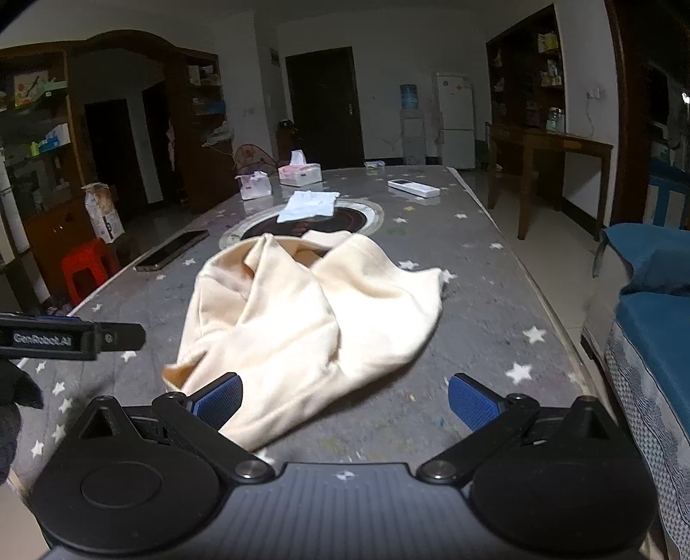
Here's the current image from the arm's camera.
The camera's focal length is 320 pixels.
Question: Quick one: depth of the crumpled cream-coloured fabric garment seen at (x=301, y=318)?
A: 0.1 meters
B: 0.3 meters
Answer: B

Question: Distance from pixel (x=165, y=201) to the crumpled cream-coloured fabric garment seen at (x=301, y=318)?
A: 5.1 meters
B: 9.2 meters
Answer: A

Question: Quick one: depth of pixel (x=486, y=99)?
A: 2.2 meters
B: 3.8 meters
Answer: B

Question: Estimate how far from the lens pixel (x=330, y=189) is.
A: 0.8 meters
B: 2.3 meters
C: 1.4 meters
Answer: A

